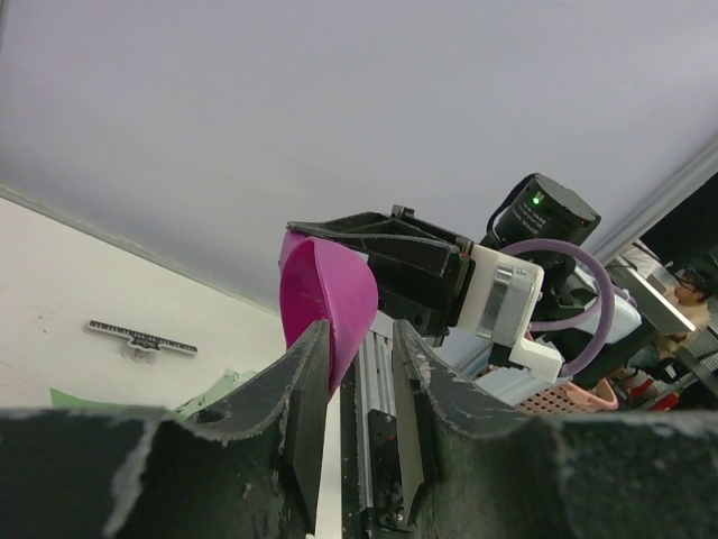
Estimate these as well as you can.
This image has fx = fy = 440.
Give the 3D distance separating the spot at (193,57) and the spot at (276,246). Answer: 33.6 centimetres.
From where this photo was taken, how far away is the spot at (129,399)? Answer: 54.7 centimetres.
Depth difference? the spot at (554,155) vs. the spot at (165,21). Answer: 15.5 centimetres.
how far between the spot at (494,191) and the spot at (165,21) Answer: 57.1 centimetres.
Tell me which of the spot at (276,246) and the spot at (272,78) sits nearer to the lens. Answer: The spot at (272,78).
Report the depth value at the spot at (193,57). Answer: 61.8 centimetres.
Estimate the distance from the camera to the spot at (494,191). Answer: 77.8 centimetres.
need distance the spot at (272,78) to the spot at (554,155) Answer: 48.0 centimetres.
